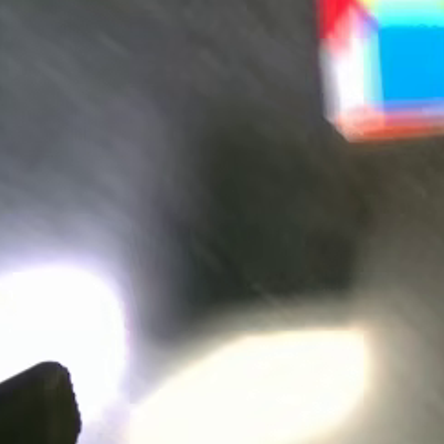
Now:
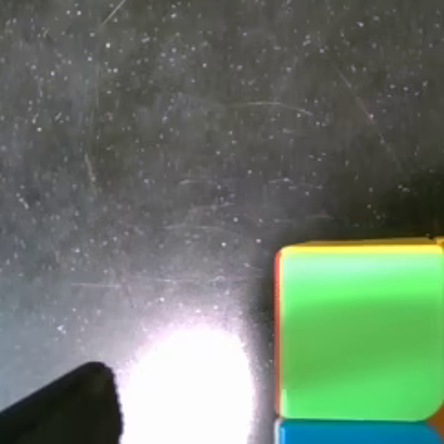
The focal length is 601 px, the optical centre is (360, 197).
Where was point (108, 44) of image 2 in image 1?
out of view
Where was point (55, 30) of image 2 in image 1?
out of view
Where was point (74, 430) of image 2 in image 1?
on the gripper
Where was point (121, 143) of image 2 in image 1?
out of view
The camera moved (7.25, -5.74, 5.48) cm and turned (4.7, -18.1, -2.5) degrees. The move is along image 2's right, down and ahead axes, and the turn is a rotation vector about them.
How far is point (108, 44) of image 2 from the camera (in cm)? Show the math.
Match in image 1: out of view, so can't triangulate
Estimated depth ≈ 14.7 cm
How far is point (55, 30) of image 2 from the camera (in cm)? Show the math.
Match in image 1: out of view, so can't triangulate
Estimated depth ≈ 14.8 cm
